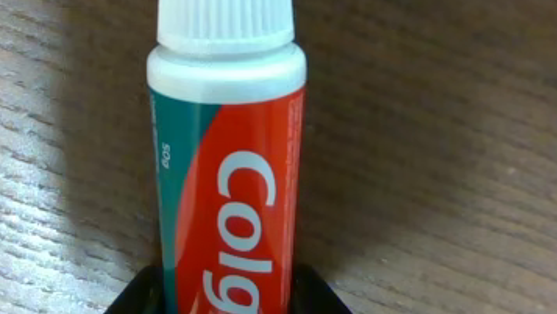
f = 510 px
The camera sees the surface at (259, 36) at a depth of 2.4 in.
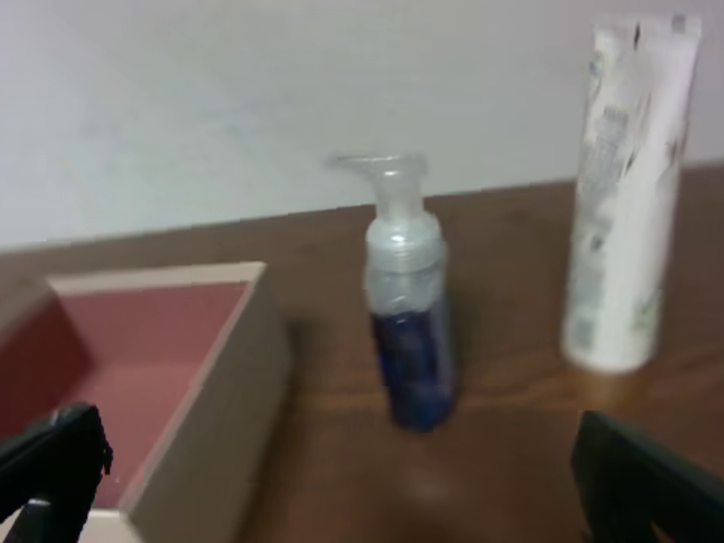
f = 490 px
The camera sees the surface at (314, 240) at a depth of 21.9 in.
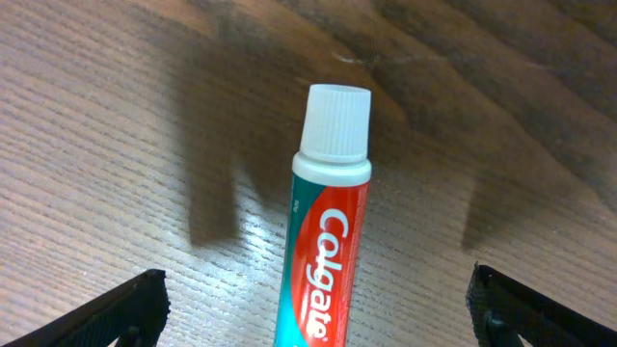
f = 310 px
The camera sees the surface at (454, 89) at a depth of 3.6 in.
